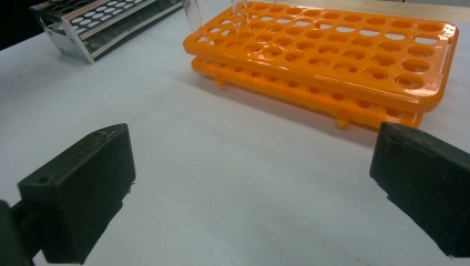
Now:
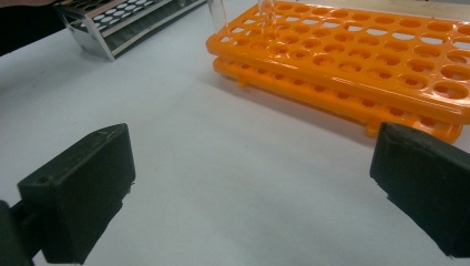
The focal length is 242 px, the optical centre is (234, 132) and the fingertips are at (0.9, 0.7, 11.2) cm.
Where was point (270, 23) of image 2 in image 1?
[245, 23]
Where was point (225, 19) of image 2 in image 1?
[201, 20]
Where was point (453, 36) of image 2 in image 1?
[414, 32]
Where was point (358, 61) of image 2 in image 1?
[327, 57]
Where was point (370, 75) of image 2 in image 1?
[339, 70]
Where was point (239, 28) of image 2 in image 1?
[217, 28]
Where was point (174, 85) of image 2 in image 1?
[153, 86]
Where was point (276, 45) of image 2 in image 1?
[251, 44]
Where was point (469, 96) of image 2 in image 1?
[424, 86]
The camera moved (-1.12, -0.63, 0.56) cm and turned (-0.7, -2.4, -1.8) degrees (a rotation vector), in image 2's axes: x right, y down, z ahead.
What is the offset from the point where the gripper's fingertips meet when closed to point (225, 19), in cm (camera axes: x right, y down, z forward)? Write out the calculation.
Match in image 1: (201, 20)
Lens distortion: small
Without the rotation = (201, 20) rotated by (0.7, 2.4, 1.8) degrees = (215, 16)
Disparity in x = 215 - 225 = -10 px
Pixels from centre = 215 - 234 = -19 px
Depth = (focal length × move right - pixels from centre × move ahead) / disparity = (242 × (-1.12) - (-19) × 0.56) / (-10) = (-271.04 - (-10.64)) / (-10) = -260.4 / (-10) = 26.0 cm
Right of the camera ≈ -1.0 cm
Down from the camera ≈ -12.3 cm
From the fingertips = (right, down, depth) - fingertips = (-1.0, -12.3, 26.0) - (0.9, 0.7, 11.2) = (-1.9, -13.0, 14.8) cm
If I closed now, would that point be between the fingertips? no
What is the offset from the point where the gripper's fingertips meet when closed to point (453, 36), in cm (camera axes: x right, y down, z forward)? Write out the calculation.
Match in image 1: (414, 32)
Lens distortion: small
Without the rotation = (414, 32) rotated by (0.7, 2.4, 1.8) degrees = (435, 31)
Disparity in x = 435 - 453 = -18 px
Pixels from centre = 435 - 234 = 201 px
Depth = (focal length × move right - pixels from centre × move ahead) / disparity = (242 × (-1.12) - 201 × 0.56) / (-18) = (-271.04 - 112.56) / (-18) = -383.6 / (-18) = 21.3 cm
Right of the camera ≈ 19.5 cm
Down from the camera ≈ -8.6 cm
From the fingertips = (right, down, depth) - fingertips = (19.5, -8.6, 21.3) - (0.9, 0.7, 11.2) = (18.6, -9.3, 10.1) cm
If I closed now, would that point be between the fingertips? no
